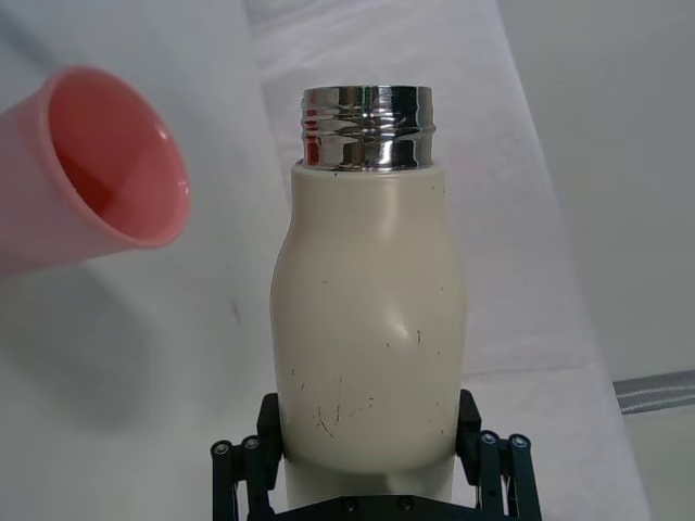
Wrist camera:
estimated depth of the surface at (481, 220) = 50.7 centimeters
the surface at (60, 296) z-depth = 20.7 centimeters
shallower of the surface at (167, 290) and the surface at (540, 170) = the surface at (167, 290)
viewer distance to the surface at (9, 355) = 17.8 centimeters
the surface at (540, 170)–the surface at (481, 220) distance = 8.6 centimeters
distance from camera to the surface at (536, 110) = 69.9 centimeters
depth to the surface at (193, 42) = 40.9 centimeters
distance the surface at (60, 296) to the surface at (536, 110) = 71.8 centimeters
